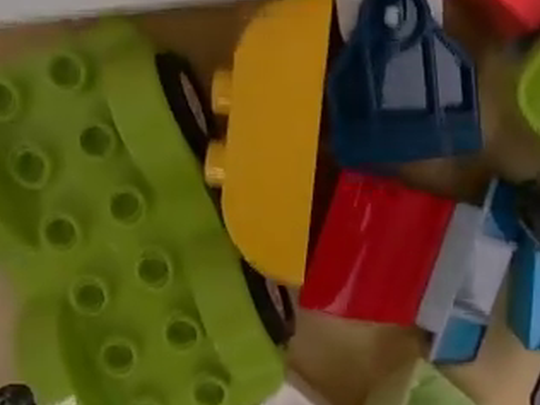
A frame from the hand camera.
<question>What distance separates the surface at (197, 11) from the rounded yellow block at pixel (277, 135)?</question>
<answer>Approx. 4.9 cm.</answer>
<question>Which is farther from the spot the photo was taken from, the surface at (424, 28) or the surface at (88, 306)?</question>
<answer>The surface at (88, 306).</answer>
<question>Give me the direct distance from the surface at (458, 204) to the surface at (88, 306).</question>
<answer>Approx. 9.3 cm.</answer>
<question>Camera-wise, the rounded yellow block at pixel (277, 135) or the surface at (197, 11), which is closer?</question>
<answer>The rounded yellow block at pixel (277, 135).</answer>
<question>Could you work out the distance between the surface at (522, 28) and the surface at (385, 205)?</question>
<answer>Approx. 5.0 cm.</answer>
